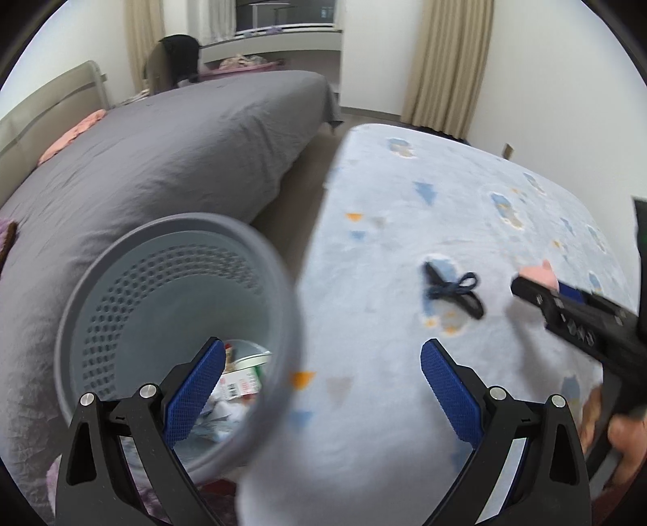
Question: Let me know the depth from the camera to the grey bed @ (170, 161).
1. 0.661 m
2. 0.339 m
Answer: 2. 0.339 m

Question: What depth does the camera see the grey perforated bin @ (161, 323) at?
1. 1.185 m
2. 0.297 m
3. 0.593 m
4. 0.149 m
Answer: 2. 0.297 m

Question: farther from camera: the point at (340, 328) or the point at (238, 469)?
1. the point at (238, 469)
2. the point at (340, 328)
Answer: 2. the point at (340, 328)

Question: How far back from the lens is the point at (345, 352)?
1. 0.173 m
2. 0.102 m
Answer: 1. 0.173 m

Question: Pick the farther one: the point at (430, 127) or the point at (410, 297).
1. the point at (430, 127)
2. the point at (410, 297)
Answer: 1. the point at (430, 127)

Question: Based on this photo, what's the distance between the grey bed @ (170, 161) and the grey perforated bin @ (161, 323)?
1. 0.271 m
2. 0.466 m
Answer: 1. 0.271 m

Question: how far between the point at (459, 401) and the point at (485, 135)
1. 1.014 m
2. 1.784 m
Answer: 2. 1.784 m

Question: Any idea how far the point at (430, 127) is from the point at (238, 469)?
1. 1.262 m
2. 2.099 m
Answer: 2. 2.099 m

